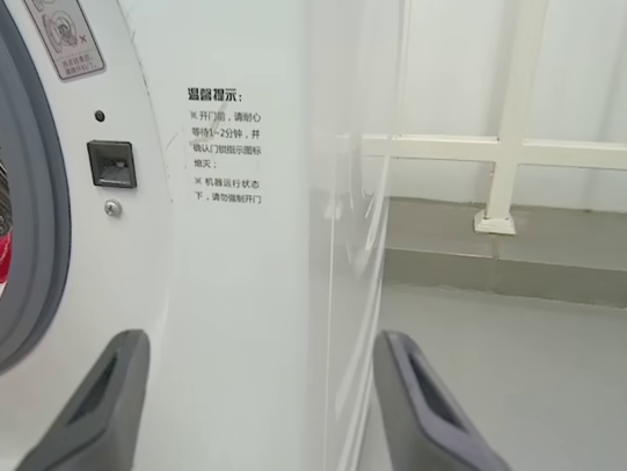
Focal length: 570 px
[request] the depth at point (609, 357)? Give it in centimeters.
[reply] Roughly 88.2cm.
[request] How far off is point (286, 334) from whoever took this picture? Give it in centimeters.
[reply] Close to 25.3cm.
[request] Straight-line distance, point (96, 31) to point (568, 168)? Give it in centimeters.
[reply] My estimate is 106.8cm.
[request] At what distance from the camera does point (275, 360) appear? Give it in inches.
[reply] It's 10.3in away.
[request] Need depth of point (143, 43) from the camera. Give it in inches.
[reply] Approximately 8.2in.
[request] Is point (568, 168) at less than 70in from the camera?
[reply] yes
